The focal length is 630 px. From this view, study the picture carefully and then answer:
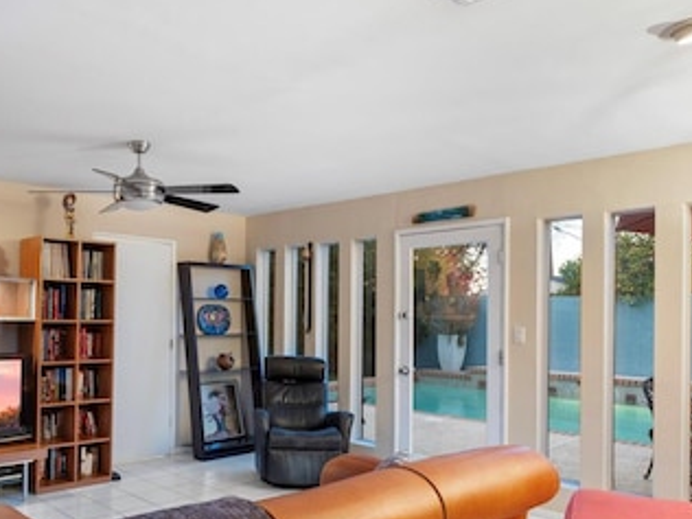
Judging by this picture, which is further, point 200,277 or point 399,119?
point 200,277

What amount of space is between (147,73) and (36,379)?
279cm

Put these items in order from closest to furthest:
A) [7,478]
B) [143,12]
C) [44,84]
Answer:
[143,12] → [44,84] → [7,478]

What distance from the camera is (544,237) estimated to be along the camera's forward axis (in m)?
4.86

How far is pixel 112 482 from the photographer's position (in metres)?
4.69

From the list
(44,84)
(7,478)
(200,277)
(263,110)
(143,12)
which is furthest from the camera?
(200,277)

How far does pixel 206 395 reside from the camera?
5.90 metres

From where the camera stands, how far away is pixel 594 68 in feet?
10.1

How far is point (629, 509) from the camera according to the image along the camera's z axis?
3.13m

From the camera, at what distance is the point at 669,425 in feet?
14.0

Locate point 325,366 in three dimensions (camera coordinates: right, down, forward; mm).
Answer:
(-212, 950, 5560)

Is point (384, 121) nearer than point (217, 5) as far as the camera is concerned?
No

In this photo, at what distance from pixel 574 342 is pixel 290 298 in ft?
8.91

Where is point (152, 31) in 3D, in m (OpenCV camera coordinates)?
(-0.75, -0.87, 2.39)

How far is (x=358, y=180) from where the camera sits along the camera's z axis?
16.8ft

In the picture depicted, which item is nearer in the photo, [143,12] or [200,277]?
[143,12]

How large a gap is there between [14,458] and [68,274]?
58.9 inches

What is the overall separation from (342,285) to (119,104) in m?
3.17

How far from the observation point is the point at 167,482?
15.6 feet

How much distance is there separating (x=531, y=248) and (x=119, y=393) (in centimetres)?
353

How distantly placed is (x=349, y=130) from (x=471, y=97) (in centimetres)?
73

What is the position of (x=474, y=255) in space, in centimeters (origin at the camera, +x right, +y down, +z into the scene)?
(93, -1, 520)

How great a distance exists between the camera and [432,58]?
2.82 m
